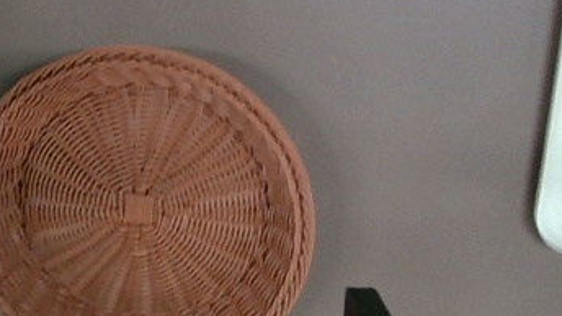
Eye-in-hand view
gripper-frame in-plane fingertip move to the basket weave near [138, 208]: left 4.9cm, then down 11.4cm
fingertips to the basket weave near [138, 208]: 39.6cm
